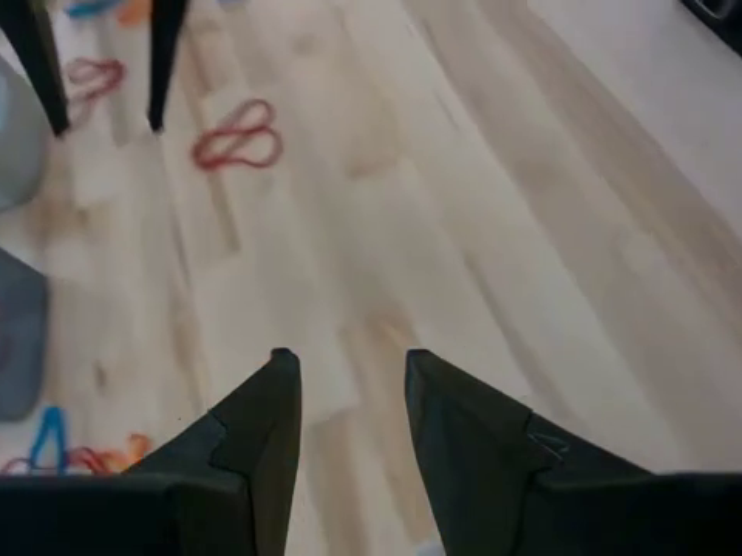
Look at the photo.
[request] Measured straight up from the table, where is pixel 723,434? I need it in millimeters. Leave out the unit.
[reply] 0
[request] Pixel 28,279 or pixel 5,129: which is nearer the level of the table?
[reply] pixel 28,279
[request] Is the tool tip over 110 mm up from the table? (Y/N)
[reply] Y
